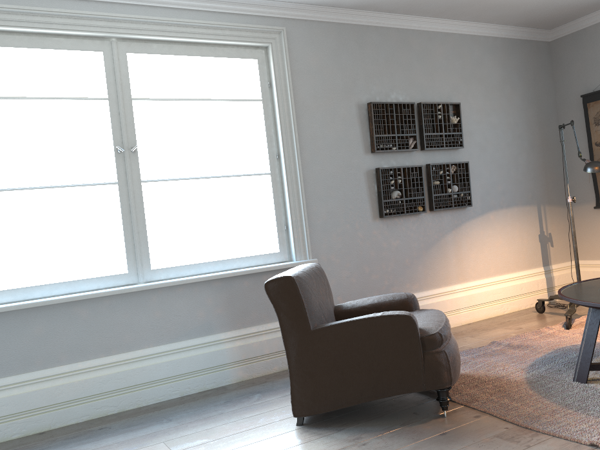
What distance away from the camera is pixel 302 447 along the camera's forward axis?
2700mm

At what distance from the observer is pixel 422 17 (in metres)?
4.99

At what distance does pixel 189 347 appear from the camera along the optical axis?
3.89m

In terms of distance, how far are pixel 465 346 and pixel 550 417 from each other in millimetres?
1591

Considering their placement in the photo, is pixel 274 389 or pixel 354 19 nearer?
pixel 274 389

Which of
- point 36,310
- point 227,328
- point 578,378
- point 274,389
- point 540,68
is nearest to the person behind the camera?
point 578,378

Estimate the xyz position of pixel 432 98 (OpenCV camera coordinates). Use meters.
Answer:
(1.18, -1.13, 5.10)

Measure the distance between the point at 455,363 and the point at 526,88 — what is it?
3796 mm

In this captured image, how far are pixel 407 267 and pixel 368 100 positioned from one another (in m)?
1.45

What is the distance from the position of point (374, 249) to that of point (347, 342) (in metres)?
1.89

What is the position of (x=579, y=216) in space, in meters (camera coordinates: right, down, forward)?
(2.87, -0.08, 5.84)

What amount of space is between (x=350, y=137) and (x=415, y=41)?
1.17 metres

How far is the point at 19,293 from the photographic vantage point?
3.46 meters

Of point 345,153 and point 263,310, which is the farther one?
point 345,153

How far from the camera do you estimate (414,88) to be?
5.00 m

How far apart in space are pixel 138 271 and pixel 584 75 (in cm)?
466

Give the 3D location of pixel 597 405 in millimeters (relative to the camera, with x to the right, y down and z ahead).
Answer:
(1442, 873, 2755)

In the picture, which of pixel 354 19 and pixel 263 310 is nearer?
pixel 263 310

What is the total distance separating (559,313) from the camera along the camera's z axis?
5.09 metres

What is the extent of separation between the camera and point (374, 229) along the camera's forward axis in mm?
4714

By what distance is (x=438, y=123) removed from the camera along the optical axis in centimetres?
503

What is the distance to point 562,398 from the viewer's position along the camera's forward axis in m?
2.92

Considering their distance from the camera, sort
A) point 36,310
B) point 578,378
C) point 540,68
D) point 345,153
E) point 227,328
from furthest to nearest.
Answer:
1. point 540,68
2. point 345,153
3. point 227,328
4. point 36,310
5. point 578,378
